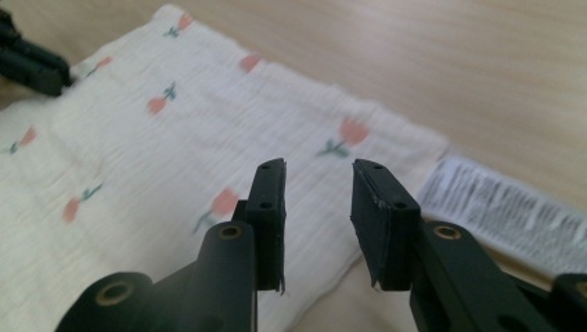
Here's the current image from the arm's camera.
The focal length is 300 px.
Question: How far away from the viewer does point <43, 132> sit? In cm, please. Number only.
Answer: 21.8

Question: quick q: point <128, 168> under 7 cm from the cam? Write 1 for yes and 0 for no.
Answer: 0

Question: If you measured from the camera, how much farther would point <170, 35> be than point <141, 107>? In cm, please. Number only.
Answer: 4.6

Question: Tell me the distance from the viewpoint to point <420, 127>. In cm, please. Number only.
Answer: 15.5

